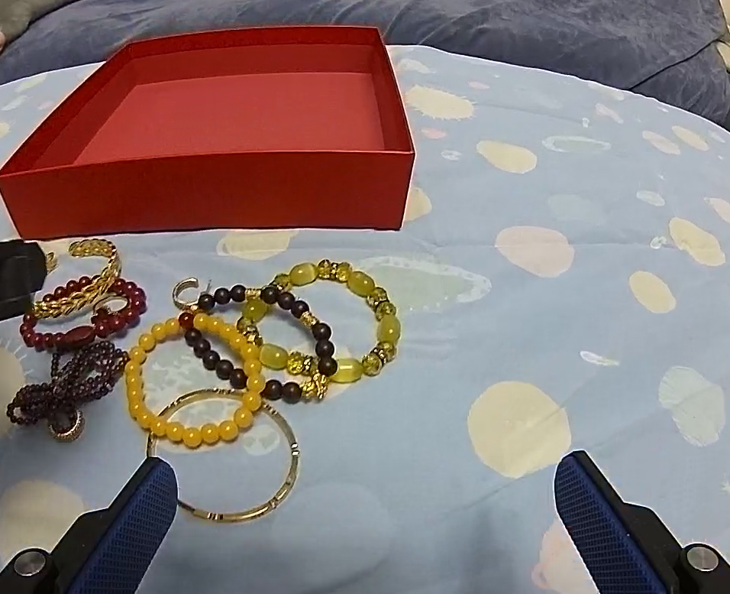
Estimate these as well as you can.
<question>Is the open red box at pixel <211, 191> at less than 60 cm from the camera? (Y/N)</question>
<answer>Y</answer>
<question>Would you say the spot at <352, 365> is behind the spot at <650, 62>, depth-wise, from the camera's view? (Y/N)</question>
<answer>N</answer>
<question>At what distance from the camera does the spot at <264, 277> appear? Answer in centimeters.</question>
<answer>23.1</answer>
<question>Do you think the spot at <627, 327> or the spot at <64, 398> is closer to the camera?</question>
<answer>spot at <64, 398></answer>
